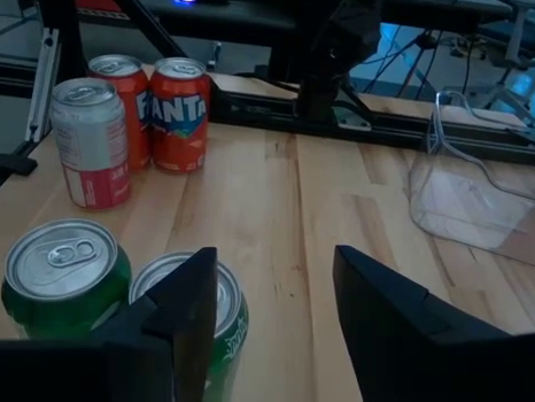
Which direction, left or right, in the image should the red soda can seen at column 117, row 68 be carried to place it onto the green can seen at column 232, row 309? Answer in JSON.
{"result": "right"}
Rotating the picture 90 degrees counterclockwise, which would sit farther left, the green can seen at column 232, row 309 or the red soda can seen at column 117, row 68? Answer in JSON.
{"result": "the red soda can"}
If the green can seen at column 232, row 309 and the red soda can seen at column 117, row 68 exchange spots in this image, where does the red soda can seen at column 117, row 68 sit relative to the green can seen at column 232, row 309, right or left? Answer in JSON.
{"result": "right"}
